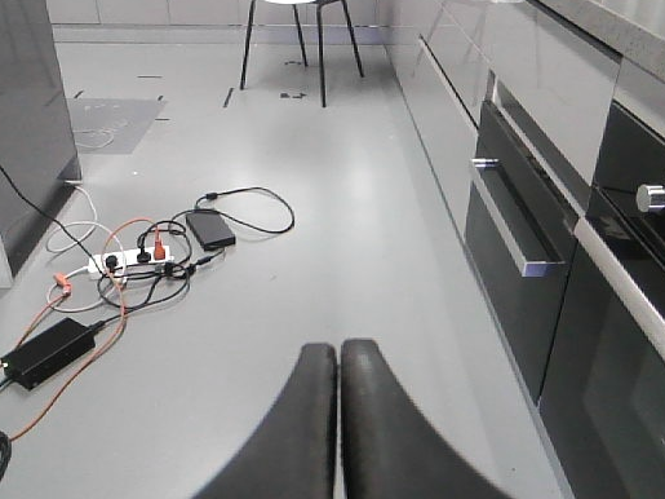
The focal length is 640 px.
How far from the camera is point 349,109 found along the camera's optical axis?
2.871 meters

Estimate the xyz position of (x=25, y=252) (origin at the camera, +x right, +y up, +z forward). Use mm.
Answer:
(-860, -8, 1805)

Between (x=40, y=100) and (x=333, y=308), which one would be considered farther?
(x=40, y=100)

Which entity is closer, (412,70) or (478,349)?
(478,349)

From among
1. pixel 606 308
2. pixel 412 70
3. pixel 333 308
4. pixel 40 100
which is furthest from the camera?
pixel 412 70

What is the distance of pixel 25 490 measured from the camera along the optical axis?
1177mm

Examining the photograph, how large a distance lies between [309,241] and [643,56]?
1.287 m

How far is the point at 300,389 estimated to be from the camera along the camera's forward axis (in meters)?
0.097

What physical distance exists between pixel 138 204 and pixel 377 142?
0.979 metres

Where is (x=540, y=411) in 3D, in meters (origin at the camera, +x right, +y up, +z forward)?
(0.383, -0.298, 1.193)

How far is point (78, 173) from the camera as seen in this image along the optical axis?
7.306 feet

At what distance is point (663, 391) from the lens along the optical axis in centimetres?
75.1

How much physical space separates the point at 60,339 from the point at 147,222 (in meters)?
0.612

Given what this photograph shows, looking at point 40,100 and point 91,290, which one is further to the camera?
point 40,100

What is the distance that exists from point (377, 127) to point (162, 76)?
1244 millimetres

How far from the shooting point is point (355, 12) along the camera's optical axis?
3652mm

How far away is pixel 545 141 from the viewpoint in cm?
111.0

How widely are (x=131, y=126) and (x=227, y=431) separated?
1.752 meters

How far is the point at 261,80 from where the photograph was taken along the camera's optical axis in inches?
126.39

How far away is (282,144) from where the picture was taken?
2.532 meters

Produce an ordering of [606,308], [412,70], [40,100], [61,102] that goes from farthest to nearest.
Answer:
[412,70] → [61,102] → [40,100] → [606,308]

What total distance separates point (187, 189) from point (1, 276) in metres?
0.675

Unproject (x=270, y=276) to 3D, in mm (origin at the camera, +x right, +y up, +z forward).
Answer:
(-170, -73, 1756)
